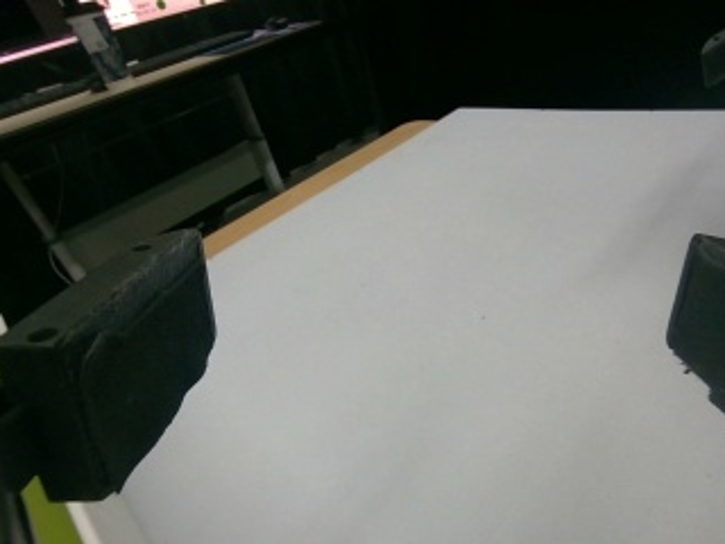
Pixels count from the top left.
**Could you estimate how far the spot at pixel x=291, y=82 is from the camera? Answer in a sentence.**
The camera is separated from the spot at pixel x=291, y=82 by 2.372 metres.

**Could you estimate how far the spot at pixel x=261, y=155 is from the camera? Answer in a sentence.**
The camera is separated from the spot at pixel x=261, y=155 by 1.868 metres.

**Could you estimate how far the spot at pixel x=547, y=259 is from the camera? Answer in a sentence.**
The camera is separated from the spot at pixel x=547, y=259 by 0.332 metres.

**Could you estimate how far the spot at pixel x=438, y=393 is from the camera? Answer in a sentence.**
The camera is separated from the spot at pixel x=438, y=393 by 0.262 metres.

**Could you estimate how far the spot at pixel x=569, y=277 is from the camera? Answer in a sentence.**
The camera is separated from the spot at pixel x=569, y=277 by 0.310 metres.

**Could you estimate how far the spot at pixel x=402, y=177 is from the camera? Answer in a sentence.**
The camera is separated from the spot at pixel x=402, y=177 by 0.515 metres.

